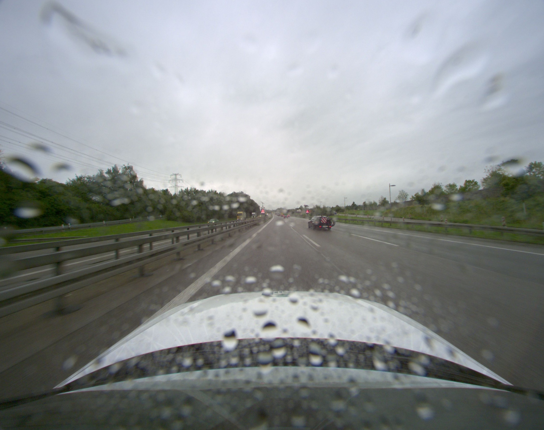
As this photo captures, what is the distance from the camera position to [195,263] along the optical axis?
669 centimetres

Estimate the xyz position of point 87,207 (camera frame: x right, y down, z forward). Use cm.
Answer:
(-4380, -150, 4741)

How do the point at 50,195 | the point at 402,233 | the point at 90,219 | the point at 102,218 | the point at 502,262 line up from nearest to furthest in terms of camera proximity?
the point at 502,262
the point at 402,233
the point at 50,195
the point at 90,219
the point at 102,218

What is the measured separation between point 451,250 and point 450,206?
40.2 m

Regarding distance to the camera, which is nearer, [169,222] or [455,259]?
[455,259]

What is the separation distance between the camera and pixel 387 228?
21.4 m

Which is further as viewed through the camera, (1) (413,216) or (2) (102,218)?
(2) (102,218)

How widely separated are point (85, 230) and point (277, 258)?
4033cm

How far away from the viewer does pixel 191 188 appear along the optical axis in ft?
258

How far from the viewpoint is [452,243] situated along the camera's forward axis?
1056cm

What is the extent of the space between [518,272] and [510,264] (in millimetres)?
1048

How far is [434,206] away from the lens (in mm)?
44708

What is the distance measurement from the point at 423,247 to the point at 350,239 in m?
3.93

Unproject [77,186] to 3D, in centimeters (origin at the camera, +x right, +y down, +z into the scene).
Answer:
(-5095, -688, 5219)

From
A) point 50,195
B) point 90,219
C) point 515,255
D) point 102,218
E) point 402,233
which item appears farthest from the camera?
point 102,218

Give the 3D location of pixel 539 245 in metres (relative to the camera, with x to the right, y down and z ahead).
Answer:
(11.93, 1.43, 9.19)

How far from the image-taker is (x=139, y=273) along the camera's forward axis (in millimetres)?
5418

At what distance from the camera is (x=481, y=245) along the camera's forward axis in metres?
9.54

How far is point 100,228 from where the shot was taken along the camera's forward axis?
117ft

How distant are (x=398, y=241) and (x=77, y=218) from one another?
5973cm

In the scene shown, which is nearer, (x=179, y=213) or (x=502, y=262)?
(x=502, y=262)

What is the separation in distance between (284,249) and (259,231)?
37.0 ft

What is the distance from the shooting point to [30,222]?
34.6 m
